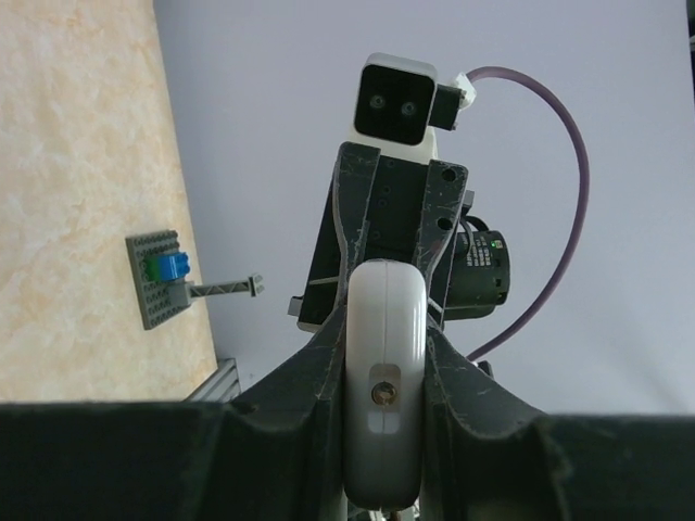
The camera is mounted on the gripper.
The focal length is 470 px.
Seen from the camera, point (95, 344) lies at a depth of 56.0 centimeters.
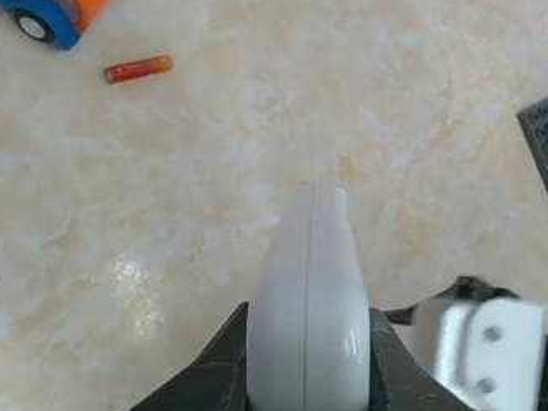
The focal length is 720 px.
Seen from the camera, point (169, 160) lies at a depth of 46.4 centimeters.
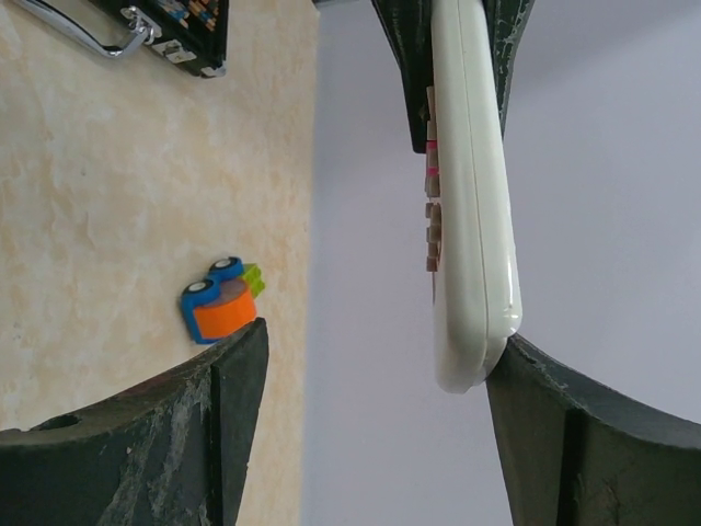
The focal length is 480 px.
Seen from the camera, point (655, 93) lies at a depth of 62.4 centimeters.
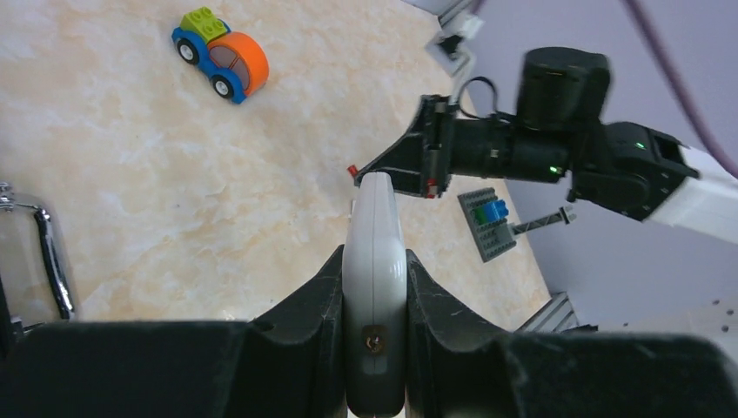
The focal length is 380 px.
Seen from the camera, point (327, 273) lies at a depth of 11.4 centimeters.
